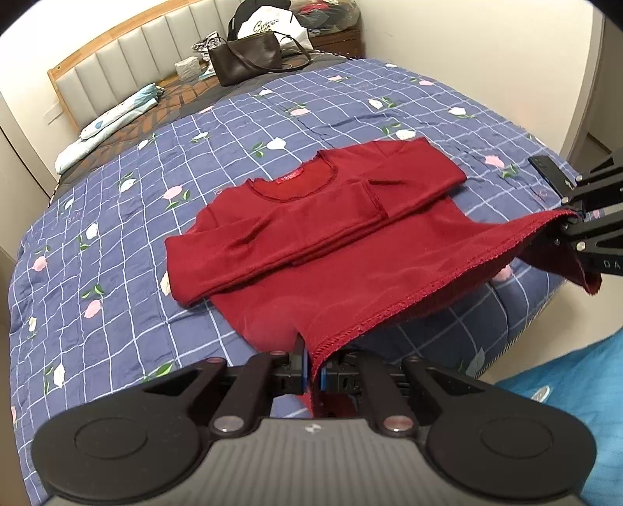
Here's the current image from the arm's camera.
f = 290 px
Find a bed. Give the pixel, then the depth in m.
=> (x=117, y=273), 0.468 metres
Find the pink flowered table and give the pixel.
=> This image doesn't seem to have a pink flowered table in it.
